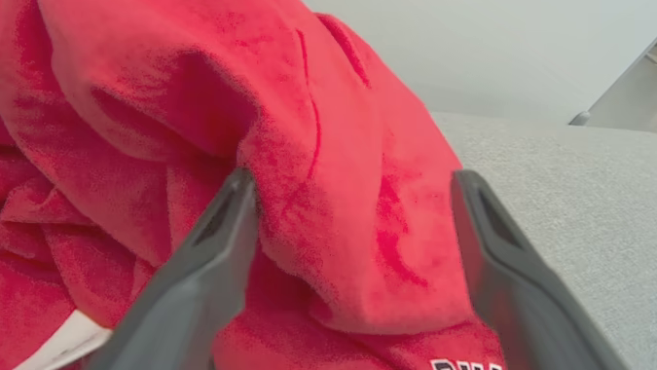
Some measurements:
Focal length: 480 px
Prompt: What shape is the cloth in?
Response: Crumpled, with loose folds

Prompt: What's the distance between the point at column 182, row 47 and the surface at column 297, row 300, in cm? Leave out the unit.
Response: 7.1

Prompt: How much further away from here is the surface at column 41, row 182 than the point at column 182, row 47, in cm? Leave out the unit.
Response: 6.7

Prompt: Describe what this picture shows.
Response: Two dark gripper fingers are in front of a crumpled piece of soft red fabric with some white lettering, lying on a grey textured surface.

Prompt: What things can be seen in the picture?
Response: Red fabric, grey surface, pale wall, gripper fingers

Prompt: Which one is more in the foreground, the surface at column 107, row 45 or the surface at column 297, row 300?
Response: surface at column 107, row 45

